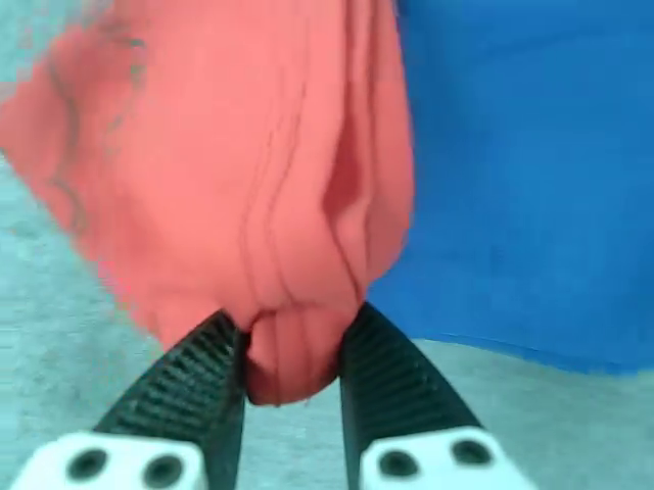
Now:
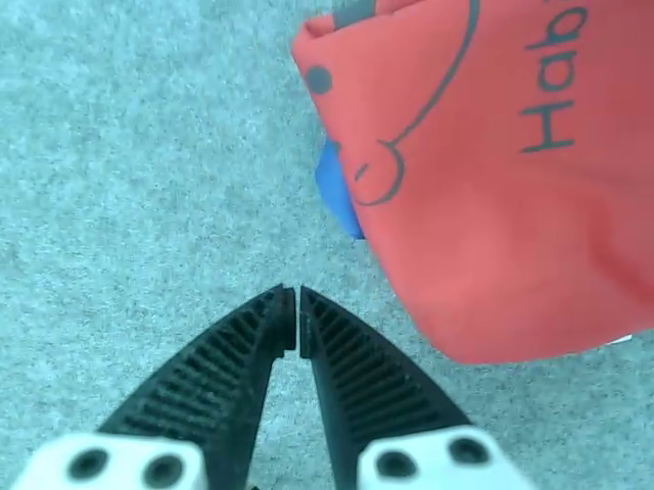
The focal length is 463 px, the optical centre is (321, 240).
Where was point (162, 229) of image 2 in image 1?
hidden
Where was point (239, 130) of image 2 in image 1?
hidden
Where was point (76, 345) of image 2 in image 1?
hidden
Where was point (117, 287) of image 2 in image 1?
hidden
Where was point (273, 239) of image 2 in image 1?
hidden
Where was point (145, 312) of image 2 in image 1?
hidden
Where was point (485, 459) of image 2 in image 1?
on the gripper
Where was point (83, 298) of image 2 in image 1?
hidden
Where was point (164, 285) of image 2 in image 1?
hidden
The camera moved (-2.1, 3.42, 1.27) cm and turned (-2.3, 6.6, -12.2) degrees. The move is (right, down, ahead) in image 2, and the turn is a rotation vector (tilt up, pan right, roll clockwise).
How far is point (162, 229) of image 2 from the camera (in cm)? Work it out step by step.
Same point in image 1: hidden, so can't triangulate
Depth: about 21.2 cm
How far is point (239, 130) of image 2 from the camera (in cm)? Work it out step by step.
Same point in image 1: hidden, so can't triangulate
Depth: about 19.7 cm
